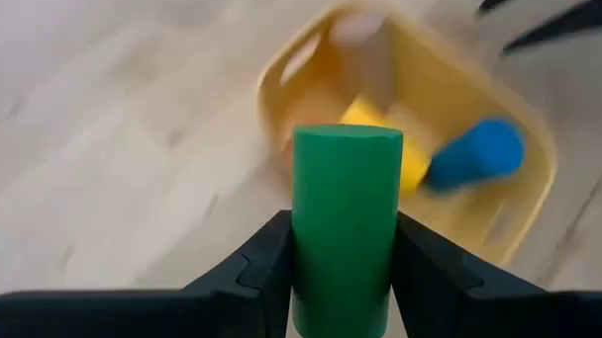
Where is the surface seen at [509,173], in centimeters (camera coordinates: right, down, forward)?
(10.6, 0.2, 15.9)

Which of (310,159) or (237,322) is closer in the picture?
(237,322)

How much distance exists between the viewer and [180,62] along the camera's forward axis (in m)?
0.225

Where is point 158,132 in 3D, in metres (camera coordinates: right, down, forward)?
(-0.092, -0.023, 0.209)

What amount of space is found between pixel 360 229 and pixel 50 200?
197 millimetres

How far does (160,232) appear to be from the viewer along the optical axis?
19.2 centimetres

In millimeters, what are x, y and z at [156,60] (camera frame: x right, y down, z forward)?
(-99, -75, 223)

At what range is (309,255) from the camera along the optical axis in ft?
0.276

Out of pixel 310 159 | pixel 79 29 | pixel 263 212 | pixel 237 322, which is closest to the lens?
pixel 237 322

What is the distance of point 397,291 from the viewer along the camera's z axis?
0.089 metres

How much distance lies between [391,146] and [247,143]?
14.8 centimetres

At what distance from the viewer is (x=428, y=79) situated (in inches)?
7.67

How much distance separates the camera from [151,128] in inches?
8.24

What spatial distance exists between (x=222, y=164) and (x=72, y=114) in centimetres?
10.0

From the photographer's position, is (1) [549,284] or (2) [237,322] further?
(1) [549,284]

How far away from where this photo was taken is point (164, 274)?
0.610ft

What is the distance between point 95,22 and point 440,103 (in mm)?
240

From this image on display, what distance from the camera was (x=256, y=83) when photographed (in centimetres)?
22.7

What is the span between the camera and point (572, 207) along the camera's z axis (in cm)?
22.7

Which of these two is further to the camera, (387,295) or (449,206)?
(449,206)

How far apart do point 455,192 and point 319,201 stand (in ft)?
0.562

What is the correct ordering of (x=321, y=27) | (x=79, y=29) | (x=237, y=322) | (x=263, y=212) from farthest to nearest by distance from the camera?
(x=79, y=29) → (x=263, y=212) → (x=321, y=27) → (x=237, y=322)

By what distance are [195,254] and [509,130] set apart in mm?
189
